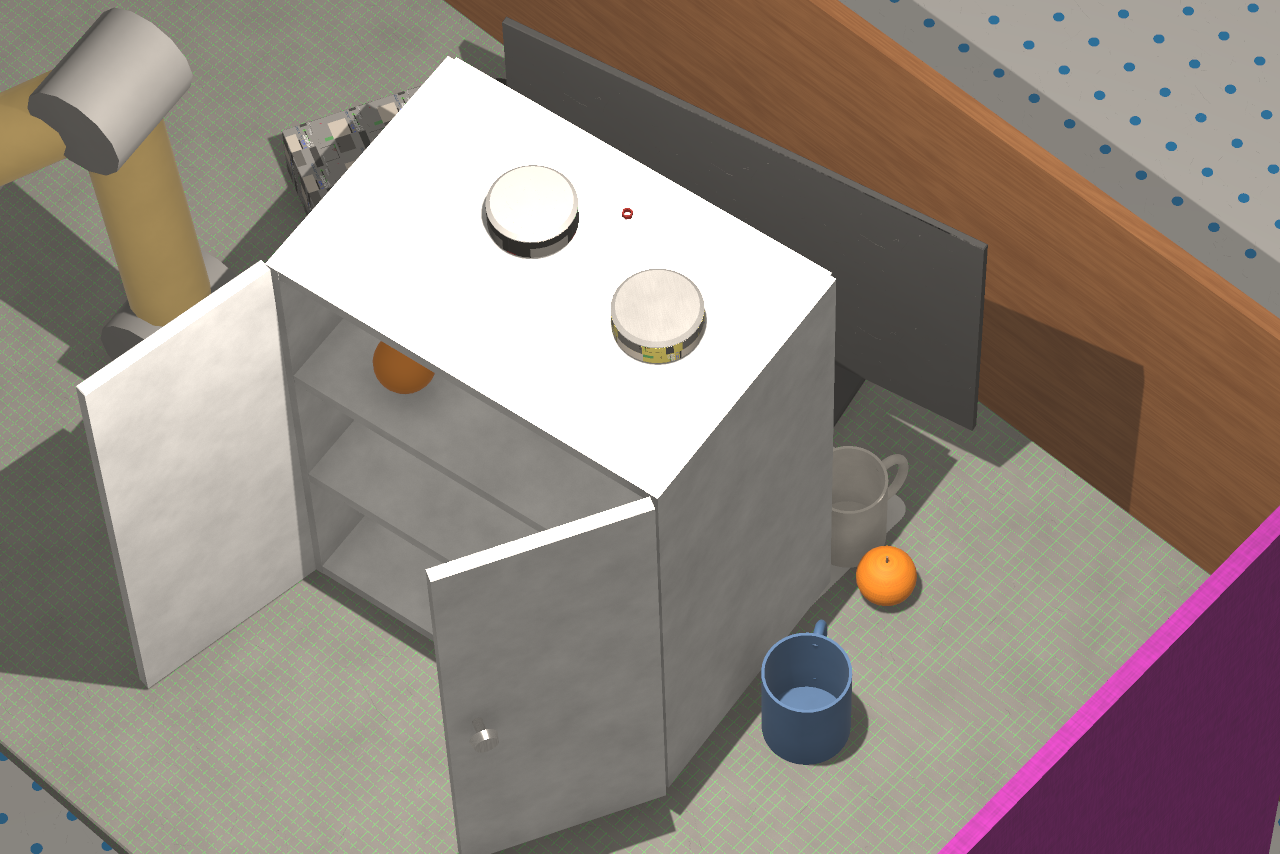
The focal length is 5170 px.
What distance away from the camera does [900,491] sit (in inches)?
206.76

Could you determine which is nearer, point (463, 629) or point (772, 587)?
point (463, 629)

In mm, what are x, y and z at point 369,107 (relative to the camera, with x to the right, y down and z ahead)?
(-284, -335, 5423)

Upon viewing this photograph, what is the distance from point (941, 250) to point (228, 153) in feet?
3.069

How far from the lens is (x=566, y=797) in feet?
16.410

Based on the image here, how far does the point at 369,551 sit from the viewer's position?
521.1 cm

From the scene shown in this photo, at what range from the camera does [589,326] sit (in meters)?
4.699

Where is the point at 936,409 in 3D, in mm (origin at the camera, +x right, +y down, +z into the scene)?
(296, -17, 5150)

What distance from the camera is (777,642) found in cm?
503.9

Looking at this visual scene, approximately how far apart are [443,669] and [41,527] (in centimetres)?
70.6

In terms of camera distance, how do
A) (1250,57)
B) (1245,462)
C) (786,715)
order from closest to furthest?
(786,715)
(1245,462)
(1250,57)

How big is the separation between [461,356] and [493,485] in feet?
0.608

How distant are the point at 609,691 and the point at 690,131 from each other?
55.5 centimetres

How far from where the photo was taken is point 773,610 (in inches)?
200.00

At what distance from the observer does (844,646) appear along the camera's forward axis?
5.160 metres

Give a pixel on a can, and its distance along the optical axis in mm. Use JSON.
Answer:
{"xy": [532, 211], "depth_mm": 4723}

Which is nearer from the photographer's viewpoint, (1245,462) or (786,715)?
(786,715)

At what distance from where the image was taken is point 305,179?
5.378m
